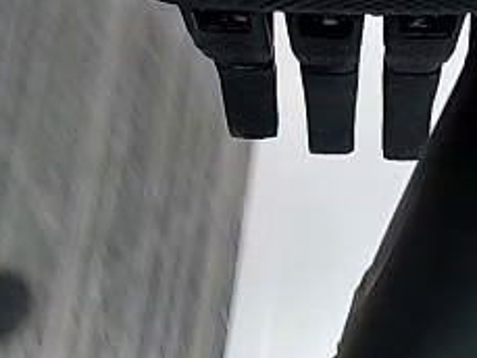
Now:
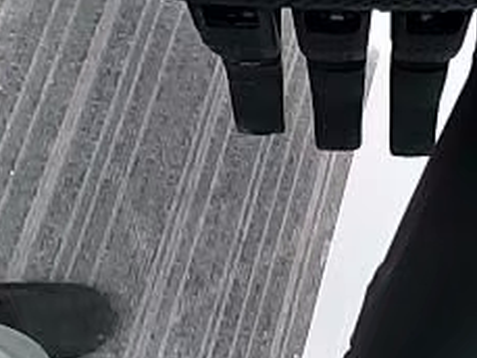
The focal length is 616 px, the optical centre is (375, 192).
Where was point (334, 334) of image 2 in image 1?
[263, 291]
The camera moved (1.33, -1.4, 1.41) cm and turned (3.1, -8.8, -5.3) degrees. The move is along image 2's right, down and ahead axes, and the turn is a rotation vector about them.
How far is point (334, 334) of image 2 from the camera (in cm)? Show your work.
In image 1: (263, 291)
Lens distortion: small
Without the rotation = (263, 291) rotated by (-3.1, 8.8, 5.3) degrees = (348, 317)
Disparity in y = 317 − 334 = -17 px
Pixels from centre = 317 − 192 = 125 px
Depth = (focal length × move down − pixels from centre × move ahead) / disparity = (616 × (-1.4) − 125 × 1.41) / (-17) = (-862.4 − 176.25) / (-17) = -1038.65 / (-17) = 61.1 cm
